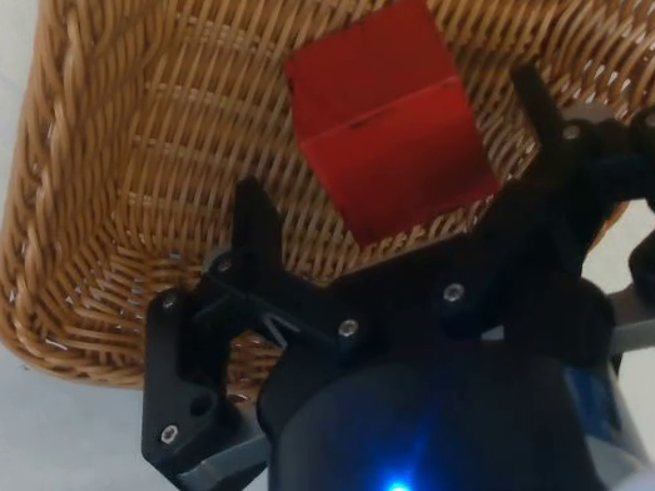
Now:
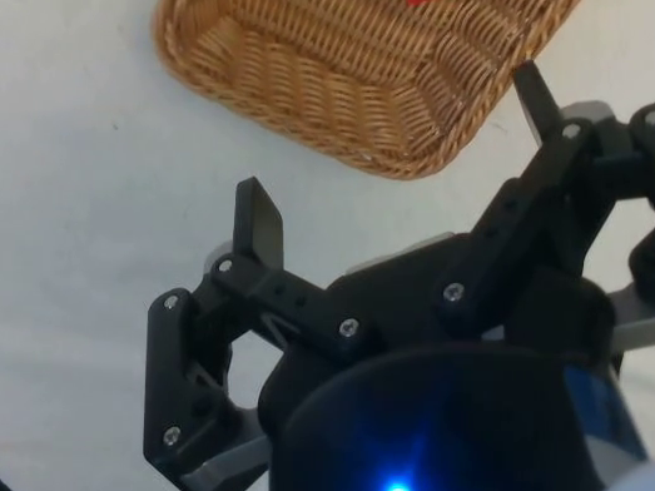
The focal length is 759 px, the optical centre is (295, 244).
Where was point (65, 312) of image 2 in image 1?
out of view
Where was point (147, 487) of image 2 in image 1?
out of view
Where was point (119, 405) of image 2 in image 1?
out of view
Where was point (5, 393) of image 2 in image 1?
out of view
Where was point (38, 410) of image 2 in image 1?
out of view
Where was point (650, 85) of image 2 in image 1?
out of view
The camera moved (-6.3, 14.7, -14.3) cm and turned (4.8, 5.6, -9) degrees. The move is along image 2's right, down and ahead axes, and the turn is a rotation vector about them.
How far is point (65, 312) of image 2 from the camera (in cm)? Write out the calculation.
In image 1: out of view, so can't triangulate
Depth by eye ≈ 61.6 cm
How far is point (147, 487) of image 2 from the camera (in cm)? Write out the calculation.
In image 1: out of view, so can't triangulate
Depth by eye ≈ 78.0 cm
